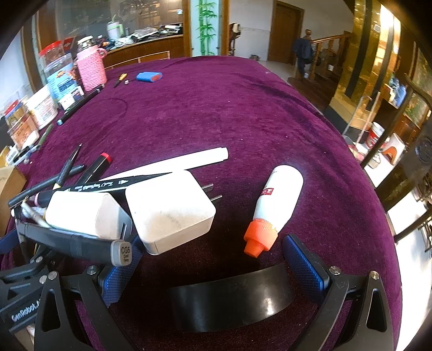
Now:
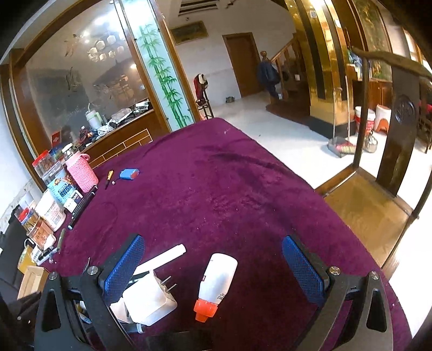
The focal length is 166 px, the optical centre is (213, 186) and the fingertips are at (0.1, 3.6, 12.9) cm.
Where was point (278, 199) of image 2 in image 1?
[328, 145]
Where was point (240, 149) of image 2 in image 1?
[286, 90]
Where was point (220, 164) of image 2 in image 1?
[263, 94]
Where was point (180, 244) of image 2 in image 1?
[222, 147]
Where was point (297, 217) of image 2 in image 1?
[346, 167]
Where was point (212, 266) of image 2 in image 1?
[276, 178]
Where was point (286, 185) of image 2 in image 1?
[334, 137]
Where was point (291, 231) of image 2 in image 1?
[341, 178]
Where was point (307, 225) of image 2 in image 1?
[354, 178]
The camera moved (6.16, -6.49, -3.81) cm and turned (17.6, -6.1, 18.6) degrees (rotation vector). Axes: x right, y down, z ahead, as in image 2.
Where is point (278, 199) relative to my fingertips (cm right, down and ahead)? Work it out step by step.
Match in image 1: (328, 145)
Lens distortion: too large to triangulate
Estimated depth ≈ 20.5 cm
Right of the camera ≈ 8.5 cm
Down from the camera ≈ 1.8 cm
Offset = (right, down, depth) − fingertips = (8.5, 1.8, 20.5) − (0.1, 3.6, 12.9) = (8.4, -1.8, 7.6) cm
Between the fingers? no
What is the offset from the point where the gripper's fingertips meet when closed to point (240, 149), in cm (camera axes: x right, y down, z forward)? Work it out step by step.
Match in image 1: (286, 90)
Lens distortion: too large to triangulate
Estimated depth ≈ 34.1 cm
Right of the camera ≈ 5.8 cm
Down from the camera ≈ -7.7 cm
Offset = (right, down, depth) − fingertips = (5.8, -7.7, 34.1) − (0.1, 3.6, 12.9) = (5.7, -11.3, 21.2) cm
Between the fingers? no
